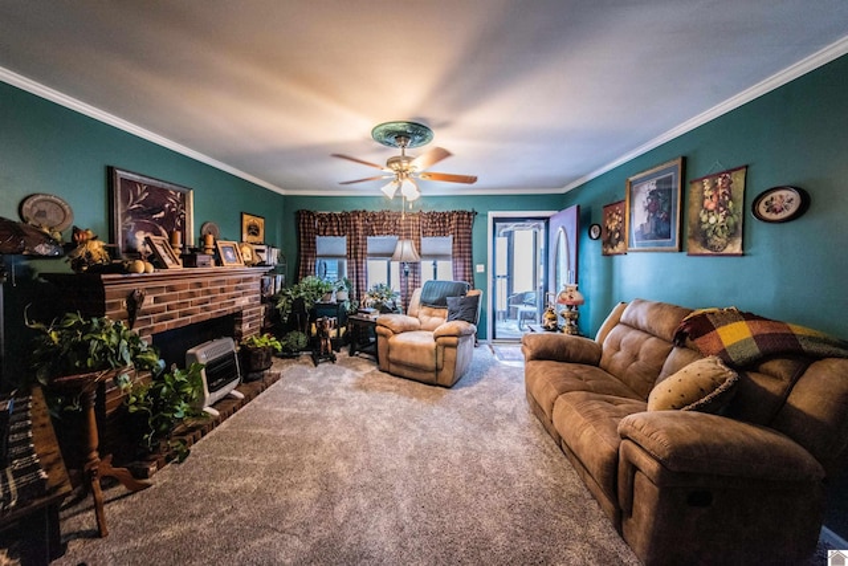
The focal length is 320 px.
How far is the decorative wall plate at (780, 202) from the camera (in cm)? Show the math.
Opposite edges: (751, 204), (810, 204)
Actual span ≈ 34.9 cm
Apparent span = 810 - 751 = 59 px
Distance = focal length * actual span / apparent span = 320 * 34.9 / 59 = 189.3 cm
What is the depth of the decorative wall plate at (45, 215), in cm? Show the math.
Opposite edges: (19, 205), (73, 218)
Actual span ≈ 37.4 cm
Apparent span = sqrt((73 - 19)^2 + (218 - 205)^2) = 56 px
Distance = focal length * actual span / apparent span = 320 * 37.4 / 56 = 213.7 cm
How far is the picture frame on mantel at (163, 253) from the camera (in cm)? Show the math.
Opposite edges: (150, 234), (174, 269)
Actual span ≈ 35.0 cm
Apparent span = sqrt((174 - 150)^2 + (269 - 234)^2) = 42 px
Distance = focal length * actual span / apparent span = 320 * 35.0 / 42 = 266.7 cm
